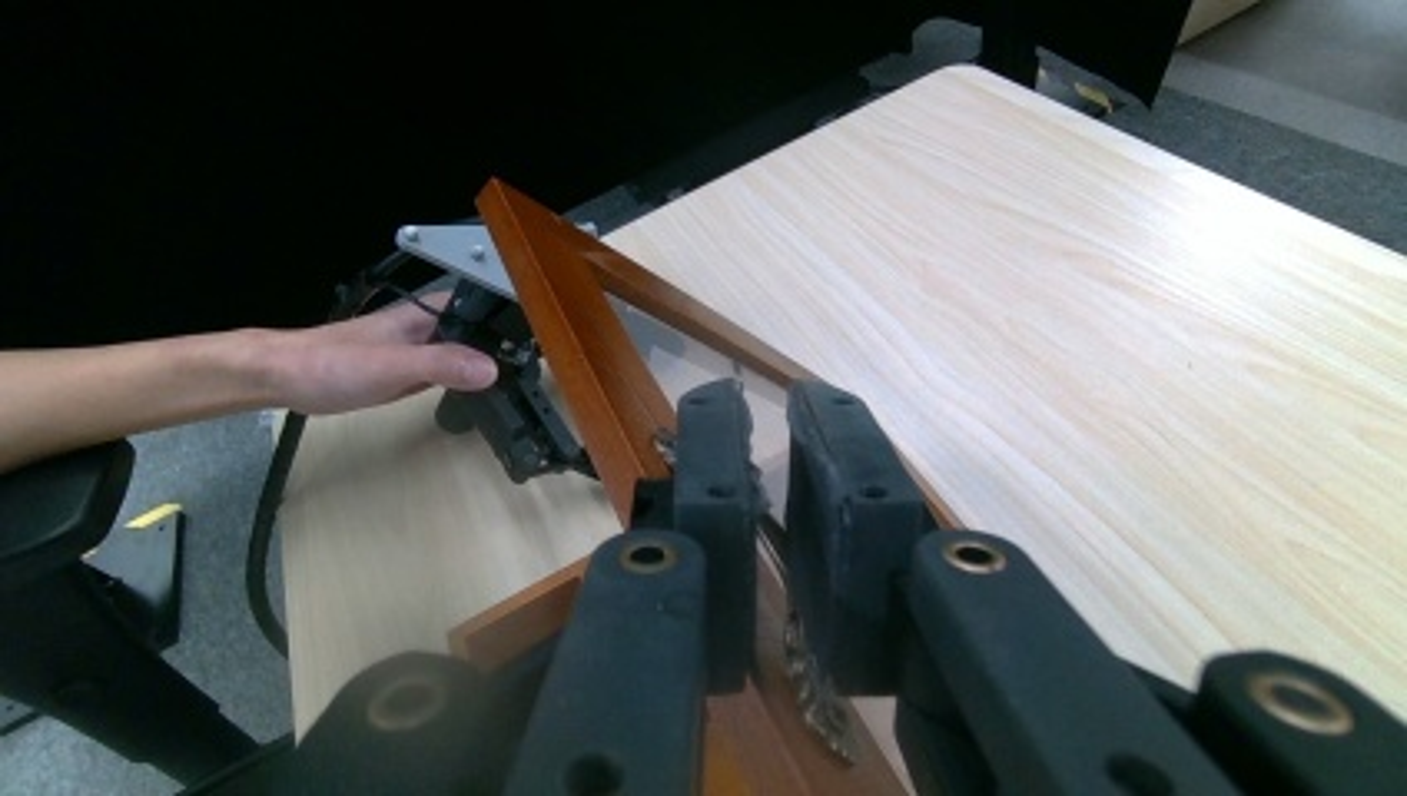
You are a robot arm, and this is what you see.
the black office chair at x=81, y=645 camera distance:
16.6 inches
